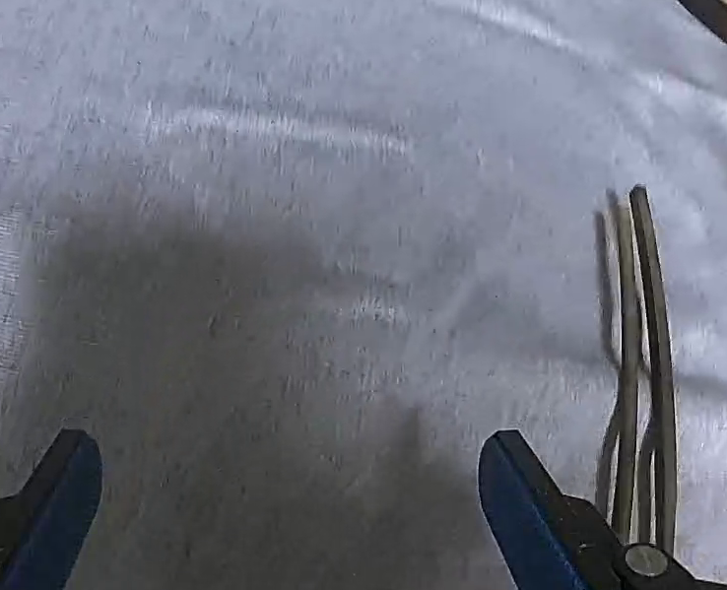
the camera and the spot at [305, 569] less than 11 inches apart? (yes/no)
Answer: Yes
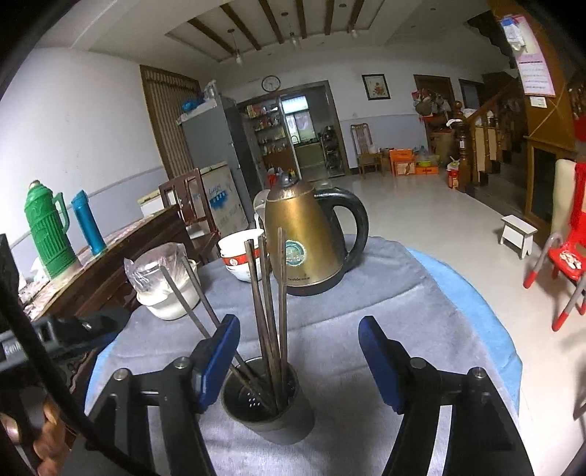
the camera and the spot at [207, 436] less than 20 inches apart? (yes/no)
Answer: Yes
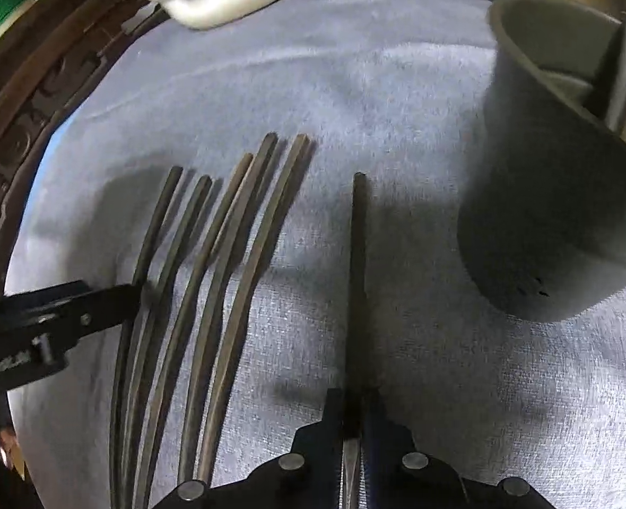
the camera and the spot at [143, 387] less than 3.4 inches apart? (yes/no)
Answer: No
